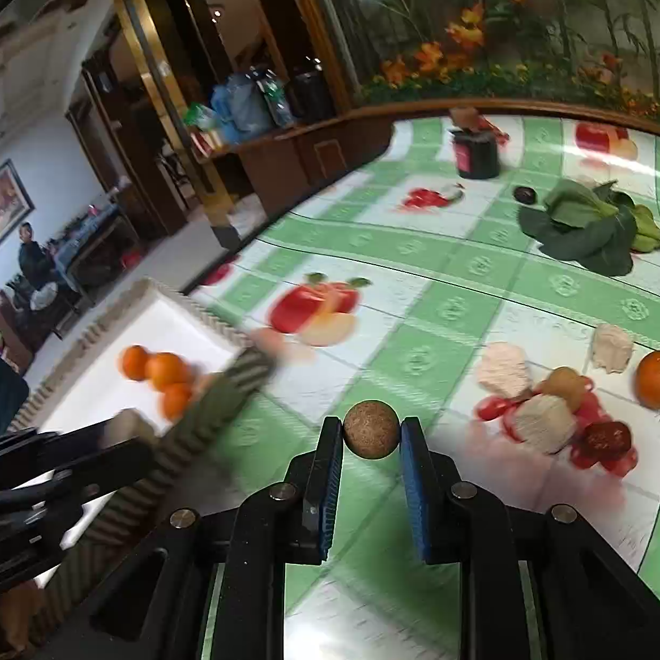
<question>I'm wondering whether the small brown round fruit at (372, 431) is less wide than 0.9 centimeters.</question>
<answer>Nope</answer>
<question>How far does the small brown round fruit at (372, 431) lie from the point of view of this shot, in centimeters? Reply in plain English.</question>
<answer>The range from the camera to the small brown round fruit at (372, 431) is 11.4 centimeters.</answer>
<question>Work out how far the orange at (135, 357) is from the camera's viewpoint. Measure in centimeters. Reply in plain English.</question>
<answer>The distance between the lens and the orange at (135, 357) is 24.0 centimeters.</answer>
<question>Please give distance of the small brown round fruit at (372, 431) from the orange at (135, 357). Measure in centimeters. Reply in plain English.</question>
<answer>Measured point to point, the small brown round fruit at (372, 431) and the orange at (135, 357) are 24.1 centimeters apart.</answer>
